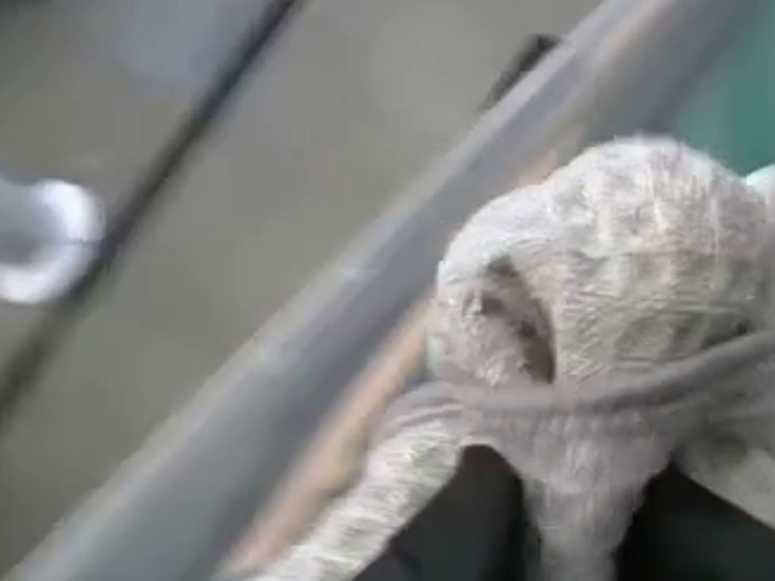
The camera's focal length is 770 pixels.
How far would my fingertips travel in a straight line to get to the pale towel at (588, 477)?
0.8 inches.
